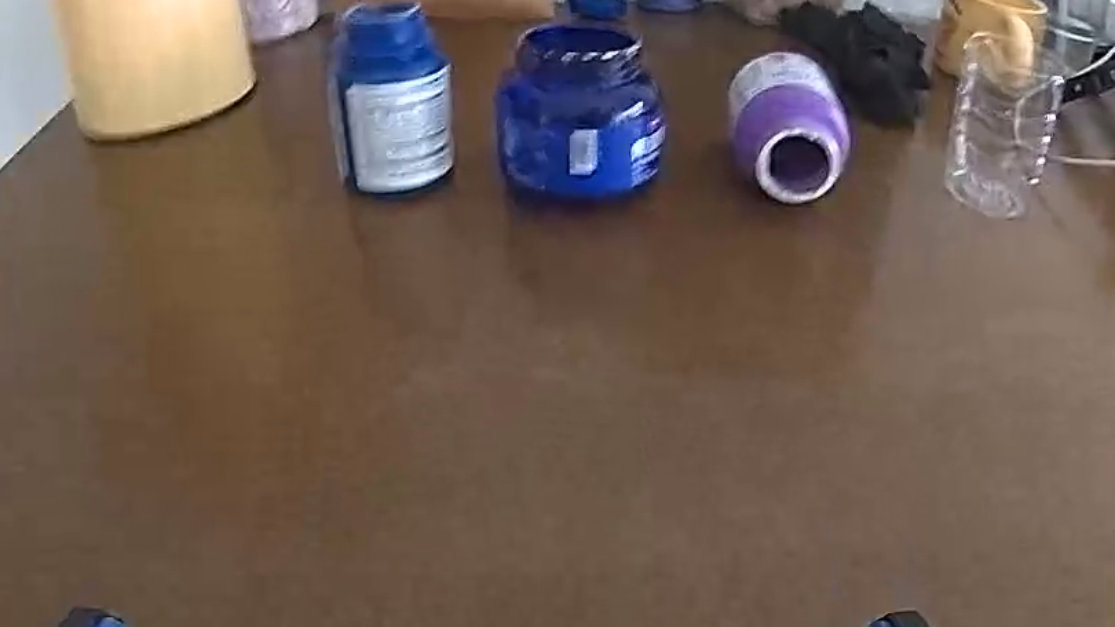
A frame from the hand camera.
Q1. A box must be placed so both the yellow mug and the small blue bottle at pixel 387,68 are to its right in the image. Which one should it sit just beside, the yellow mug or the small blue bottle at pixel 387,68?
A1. the small blue bottle

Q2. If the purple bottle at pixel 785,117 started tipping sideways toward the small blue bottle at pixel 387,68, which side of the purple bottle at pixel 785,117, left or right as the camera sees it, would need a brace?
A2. left

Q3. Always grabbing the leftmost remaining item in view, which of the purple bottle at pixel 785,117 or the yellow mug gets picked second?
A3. the yellow mug

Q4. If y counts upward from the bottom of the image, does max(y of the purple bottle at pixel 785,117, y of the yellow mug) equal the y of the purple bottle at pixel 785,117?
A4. no

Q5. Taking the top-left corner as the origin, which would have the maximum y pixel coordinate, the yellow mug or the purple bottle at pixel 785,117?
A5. the purple bottle

